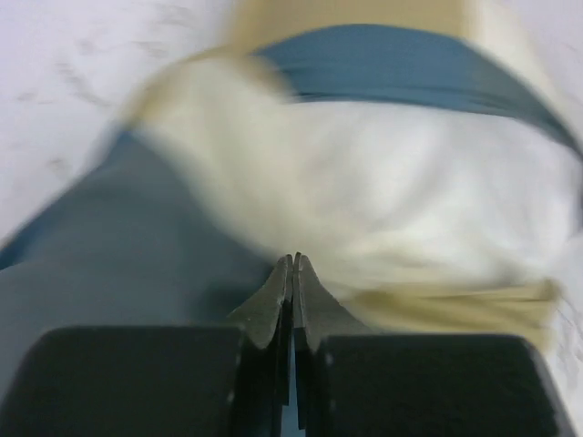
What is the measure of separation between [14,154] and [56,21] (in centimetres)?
14.2

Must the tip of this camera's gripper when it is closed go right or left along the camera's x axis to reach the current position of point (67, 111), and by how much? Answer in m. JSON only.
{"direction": "left", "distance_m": 0.220}

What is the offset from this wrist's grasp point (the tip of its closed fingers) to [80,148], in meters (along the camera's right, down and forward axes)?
(-0.205, -0.087, 0.189)

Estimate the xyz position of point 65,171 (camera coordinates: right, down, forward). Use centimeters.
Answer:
(-21.8, -4.6, 33.3)

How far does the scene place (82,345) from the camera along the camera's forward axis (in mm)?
34

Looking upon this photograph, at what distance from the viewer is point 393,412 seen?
30 mm

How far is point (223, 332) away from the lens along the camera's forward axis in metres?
0.04

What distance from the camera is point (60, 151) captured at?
13.20 inches

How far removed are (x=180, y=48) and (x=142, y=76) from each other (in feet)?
0.16

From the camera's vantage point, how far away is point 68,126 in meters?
0.34

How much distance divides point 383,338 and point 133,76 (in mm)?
398

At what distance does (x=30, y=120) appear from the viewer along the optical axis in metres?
0.34

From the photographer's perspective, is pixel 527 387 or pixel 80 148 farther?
pixel 80 148

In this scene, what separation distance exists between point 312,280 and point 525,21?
1.671ft

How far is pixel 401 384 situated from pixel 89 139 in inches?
15.13

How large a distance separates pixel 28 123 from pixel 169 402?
1.324 ft

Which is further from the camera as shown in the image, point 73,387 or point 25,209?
point 25,209

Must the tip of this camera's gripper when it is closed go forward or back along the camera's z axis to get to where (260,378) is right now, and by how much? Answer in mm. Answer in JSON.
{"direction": "back", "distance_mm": 100}

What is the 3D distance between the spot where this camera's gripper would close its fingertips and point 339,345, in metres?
0.12

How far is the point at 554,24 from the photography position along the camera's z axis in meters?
0.45

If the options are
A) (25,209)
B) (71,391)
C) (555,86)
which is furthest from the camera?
(555,86)

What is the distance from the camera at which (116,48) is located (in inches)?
14.11

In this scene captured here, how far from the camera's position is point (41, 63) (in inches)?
13.57

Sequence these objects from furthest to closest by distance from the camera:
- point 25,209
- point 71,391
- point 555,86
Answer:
1. point 555,86
2. point 25,209
3. point 71,391

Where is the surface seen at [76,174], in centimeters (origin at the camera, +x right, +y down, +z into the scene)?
(-20.8, -4.3, 33.4)

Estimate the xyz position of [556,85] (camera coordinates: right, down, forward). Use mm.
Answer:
(321, -167, 437)

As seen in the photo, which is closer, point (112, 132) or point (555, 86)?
point (112, 132)
